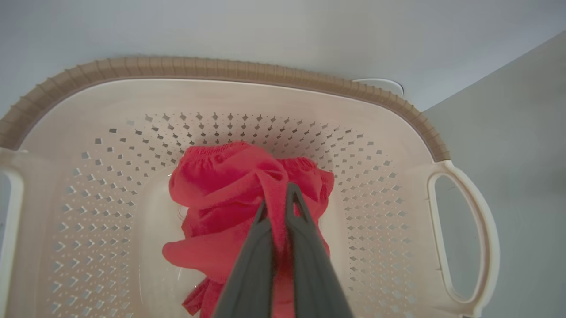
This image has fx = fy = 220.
Quick one: depth of the point at (393, 151) in cm? Approx. 17.4 centimeters.
Measure how far the point at (404, 218) and the point at (393, 151) are from each other. In cm, please. Approx. 5.5 centimeters.
Compute the depth of the point at (417, 226) in camera coordinates. In cm, please. Approx. 16.1 centimeters.
